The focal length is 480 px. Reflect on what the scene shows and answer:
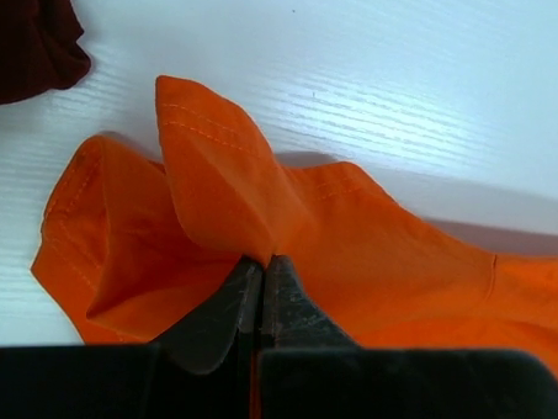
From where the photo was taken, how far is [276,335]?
0.274ft

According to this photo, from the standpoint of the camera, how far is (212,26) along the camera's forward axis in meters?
0.228

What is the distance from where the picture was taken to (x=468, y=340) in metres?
0.296

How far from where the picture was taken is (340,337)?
0.083m

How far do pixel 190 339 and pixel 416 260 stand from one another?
0.655 ft

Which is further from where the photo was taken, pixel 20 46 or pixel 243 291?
pixel 20 46

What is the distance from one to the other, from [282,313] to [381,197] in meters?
0.176

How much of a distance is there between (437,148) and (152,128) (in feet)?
0.517

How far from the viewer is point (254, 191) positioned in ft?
0.604

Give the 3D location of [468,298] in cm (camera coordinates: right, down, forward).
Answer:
(10.8, 5.1, 27.2)

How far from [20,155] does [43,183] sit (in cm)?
1.6

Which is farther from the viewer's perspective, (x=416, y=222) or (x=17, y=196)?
(x=416, y=222)

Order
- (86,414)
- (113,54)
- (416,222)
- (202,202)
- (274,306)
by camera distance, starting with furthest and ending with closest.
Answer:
1. (416,222)
2. (113,54)
3. (202,202)
4. (274,306)
5. (86,414)

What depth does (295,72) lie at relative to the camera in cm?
24.3

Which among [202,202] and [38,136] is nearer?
[202,202]

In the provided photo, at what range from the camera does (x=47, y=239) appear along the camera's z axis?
231mm

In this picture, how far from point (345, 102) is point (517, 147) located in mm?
116

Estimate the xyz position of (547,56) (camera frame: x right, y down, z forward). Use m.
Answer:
(0.157, -0.090, 0.277)

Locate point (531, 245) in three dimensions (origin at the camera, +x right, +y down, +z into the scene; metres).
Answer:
(0.165, 0.024, 0.310)

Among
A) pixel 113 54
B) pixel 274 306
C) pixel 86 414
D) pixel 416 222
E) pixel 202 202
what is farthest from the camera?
pixel 416 222

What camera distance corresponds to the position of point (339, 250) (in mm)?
244

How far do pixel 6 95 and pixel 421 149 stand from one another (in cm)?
20.6

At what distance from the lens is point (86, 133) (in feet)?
0.748
